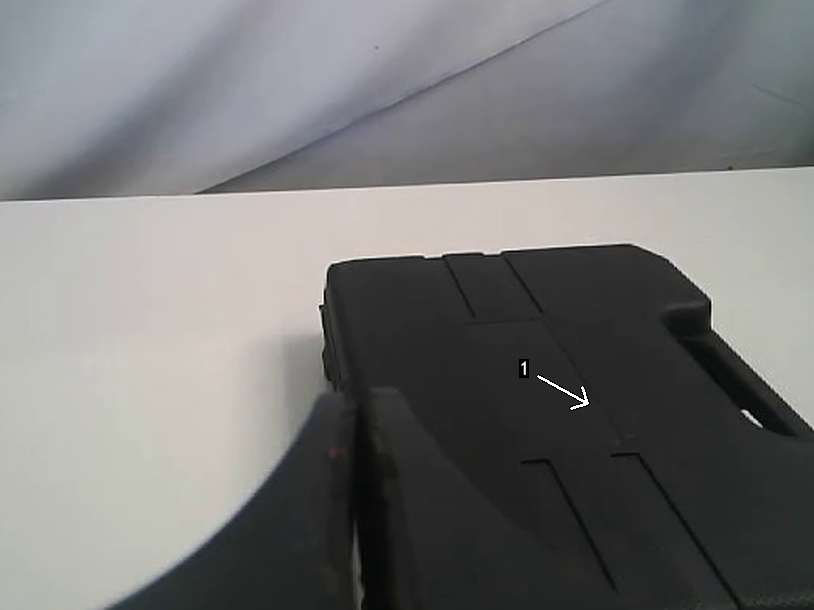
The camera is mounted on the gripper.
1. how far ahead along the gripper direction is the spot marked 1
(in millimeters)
About 195 mm along the axis.
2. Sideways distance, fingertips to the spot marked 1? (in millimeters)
Roughly 102 mm right.
